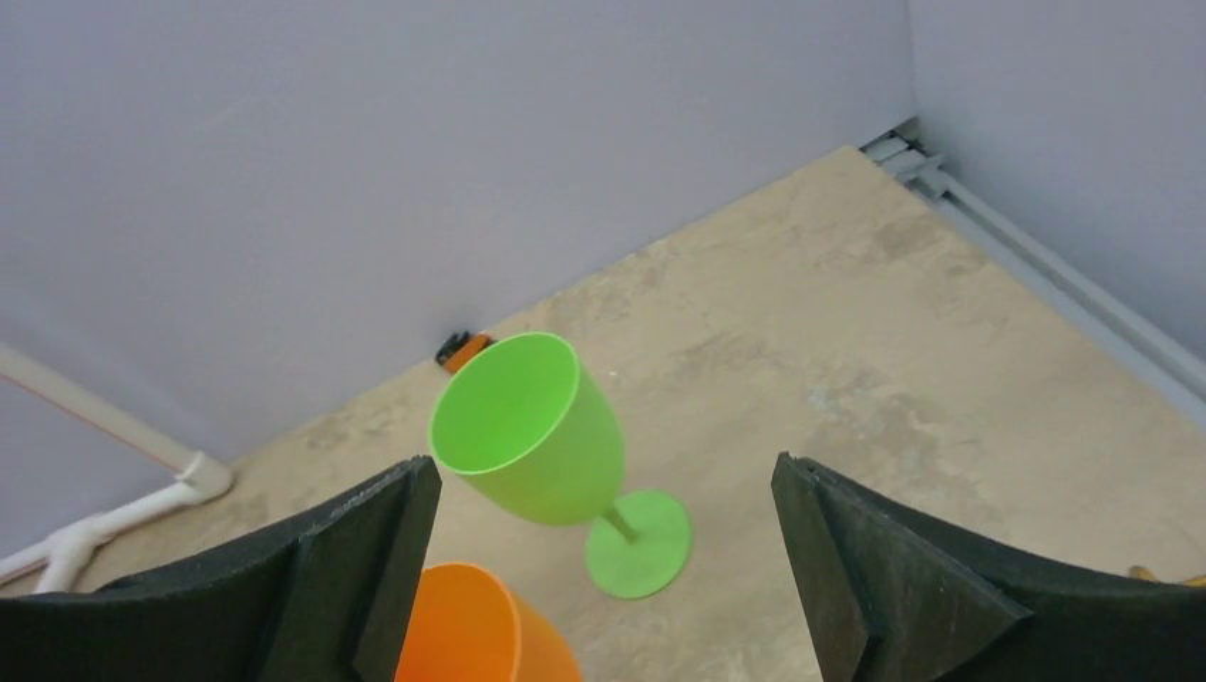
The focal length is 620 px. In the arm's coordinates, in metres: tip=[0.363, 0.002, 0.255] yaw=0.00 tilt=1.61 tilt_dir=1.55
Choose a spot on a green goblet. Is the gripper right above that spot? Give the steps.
Green goblet: at (534, 455)
Going straight down, the gripper lands: below the picture
Offset right in the picture ≈ -0.072 m
Offset up in the picture ≈ 0.072 m
Picture right, in the arm's axes = (cos(yaw), sin(yaw)) = (cos(0.00), sin(0.00)) = (1.000, 0.000)
Picture up, in the arm's axes = (-sin(yaw), cos(yaw)) = (0.000, 1.000)
Move = offset right * picture right + offset up * picture up = -0.072 * (1.000, 0.000) + 0.072 * (0.000, 1.000) = (-0.072, 0.072) m
Goal = tip + move = (0.363, 0.002) + (-0.072, 0.072) = (0.291, 0.074) m
Distance to move = sqrt((-0.072)^2 + 0.072^2) = 0.102 m
Lined up (within 0.02 m)? 0.102 >= 0.02, so no
